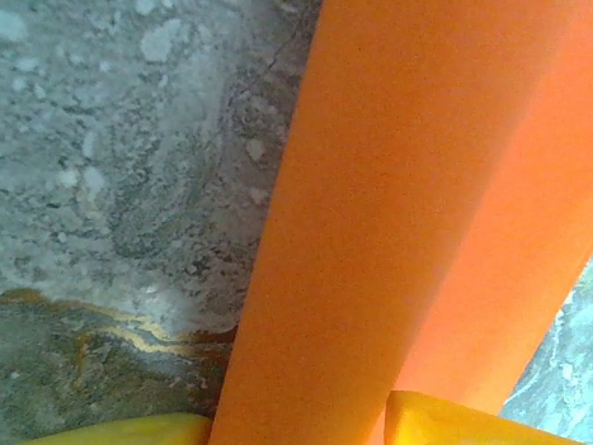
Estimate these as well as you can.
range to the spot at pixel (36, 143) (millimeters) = 54
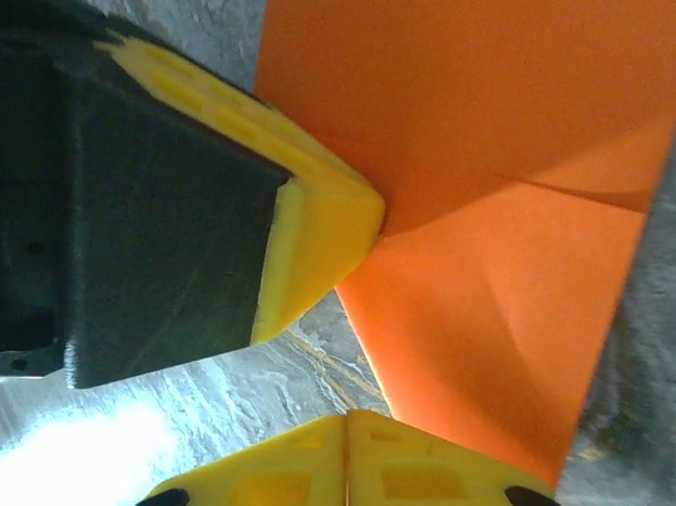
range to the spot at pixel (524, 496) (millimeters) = 61
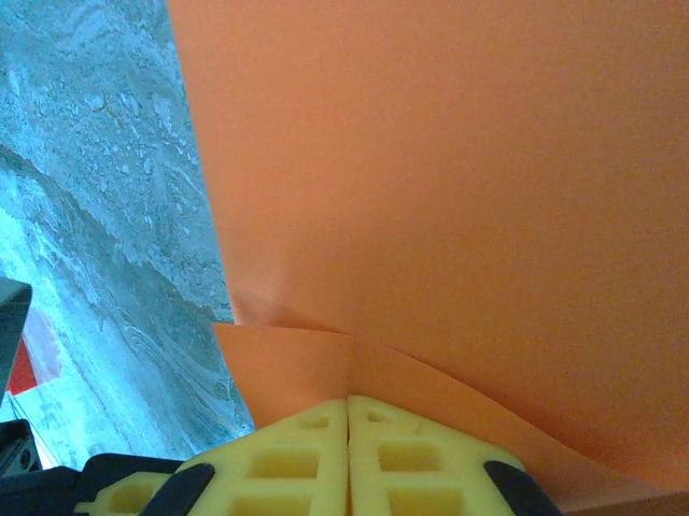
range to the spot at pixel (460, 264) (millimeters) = 67
